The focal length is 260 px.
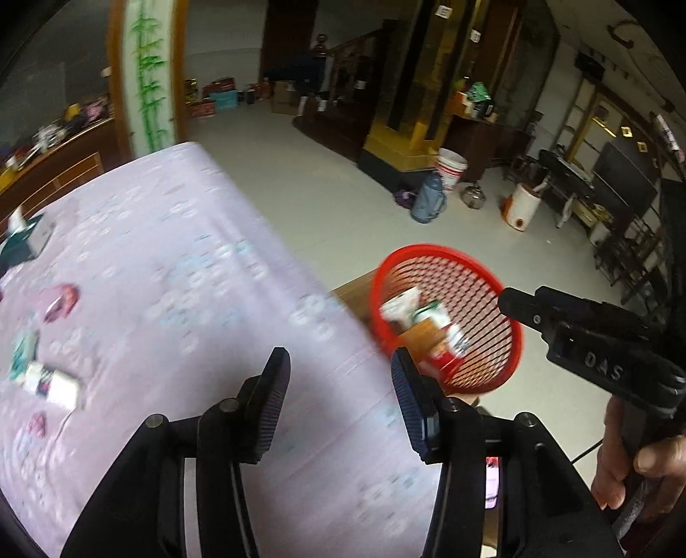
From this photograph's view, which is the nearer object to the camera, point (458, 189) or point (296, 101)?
point (458, 189)

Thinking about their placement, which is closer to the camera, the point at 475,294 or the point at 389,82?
the point at 475,294

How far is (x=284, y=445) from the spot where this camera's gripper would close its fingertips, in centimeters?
12.9

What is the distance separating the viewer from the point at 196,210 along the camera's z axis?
368 millimetres

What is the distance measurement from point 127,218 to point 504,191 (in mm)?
3496

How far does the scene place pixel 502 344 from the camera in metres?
0.30

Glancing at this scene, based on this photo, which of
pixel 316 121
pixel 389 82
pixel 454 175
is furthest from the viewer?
pixel 316 121

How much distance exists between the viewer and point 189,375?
21.5 cm

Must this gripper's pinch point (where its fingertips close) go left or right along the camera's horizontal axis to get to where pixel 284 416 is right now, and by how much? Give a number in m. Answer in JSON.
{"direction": "left", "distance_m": 0.051}

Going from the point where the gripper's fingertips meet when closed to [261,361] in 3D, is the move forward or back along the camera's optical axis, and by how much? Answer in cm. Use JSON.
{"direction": "forward", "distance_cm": 10.8}

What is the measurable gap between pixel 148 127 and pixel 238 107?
10.712ft

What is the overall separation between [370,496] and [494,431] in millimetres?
167

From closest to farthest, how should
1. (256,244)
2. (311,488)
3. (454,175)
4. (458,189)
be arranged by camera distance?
1. (311,488)
2. (256,244)
3. (454,175)
4. (458,189)

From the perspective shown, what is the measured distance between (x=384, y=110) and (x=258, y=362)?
203.1 cm

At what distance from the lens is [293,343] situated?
0.25m

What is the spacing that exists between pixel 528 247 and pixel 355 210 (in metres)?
1.62

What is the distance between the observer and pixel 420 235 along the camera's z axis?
1691 mm

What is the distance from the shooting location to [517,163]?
286.8cm

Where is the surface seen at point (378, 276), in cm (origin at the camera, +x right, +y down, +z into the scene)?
(4.1, -1.0, 29.5)

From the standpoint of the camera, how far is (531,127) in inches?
119.58

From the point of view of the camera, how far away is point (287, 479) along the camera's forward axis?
6.82 inches

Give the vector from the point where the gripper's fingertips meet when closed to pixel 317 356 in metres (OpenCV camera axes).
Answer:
(-0.023, 0.033, 0.118)

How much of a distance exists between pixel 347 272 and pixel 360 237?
12.01 inches

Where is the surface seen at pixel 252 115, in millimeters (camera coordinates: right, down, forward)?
(-1219, -2325, 2908)

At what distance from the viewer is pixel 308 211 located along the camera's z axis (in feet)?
5.43

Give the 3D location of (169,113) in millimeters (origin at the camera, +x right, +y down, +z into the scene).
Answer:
(-761, -760, 788)
